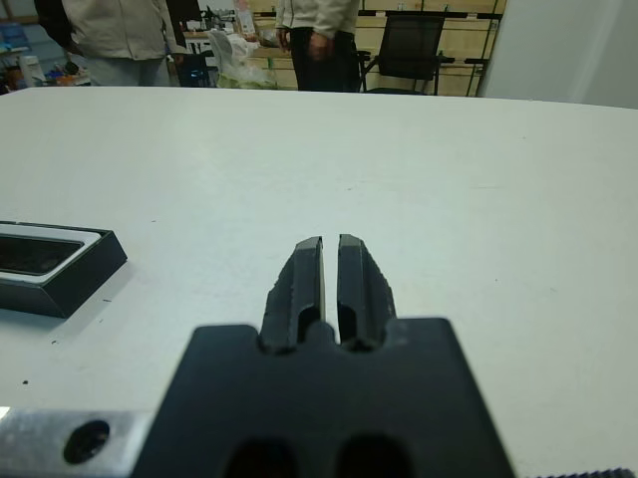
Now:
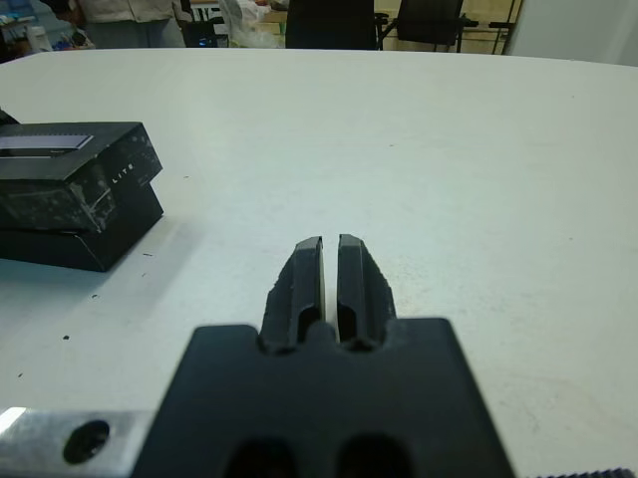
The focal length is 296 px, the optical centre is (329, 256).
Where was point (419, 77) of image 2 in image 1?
[386, 119]
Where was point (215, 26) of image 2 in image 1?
[207, 58]
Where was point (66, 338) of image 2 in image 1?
[25, 382]
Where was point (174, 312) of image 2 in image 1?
[125, 358]
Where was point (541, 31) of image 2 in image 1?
[514, 66]
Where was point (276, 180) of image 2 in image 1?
[238, 224]
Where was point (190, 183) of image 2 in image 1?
[157, 227]
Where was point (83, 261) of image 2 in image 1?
[45, 308]
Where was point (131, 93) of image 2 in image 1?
[113, 133]
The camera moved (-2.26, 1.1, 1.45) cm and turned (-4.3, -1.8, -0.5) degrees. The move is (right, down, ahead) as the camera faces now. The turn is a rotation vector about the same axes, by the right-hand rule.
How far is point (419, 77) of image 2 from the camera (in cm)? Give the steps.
In image 1: (386, 119)
Lens distortion: small
Without the rotation = (386, 119) rotated by (4.3, 1.8, 0.5) degrees = (399, 91)
Parallax in x = 399 − 419 = -20 px
Pixels from centre = 399 − 329 = 70 px
Depth = (focal length × move right − pixels from centre × move ahead) / parallax = (296 × (-2.26) − 70 × 1.45) / (-20) = (-668.96 − 101.5) / (-20) = -770.46 / (-20) = 38.5 cm
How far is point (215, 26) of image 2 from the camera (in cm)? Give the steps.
In image 1: (207, 58)
Lens distortion: small
Without the rotation = (207, 58) rotated by (4.3, 1.8, 0.5) degrees = (213, 26)
Parallax in x = 213 − 215 = -2 px, too small to triangulate
Depth by eye ≈ 281.4 cm
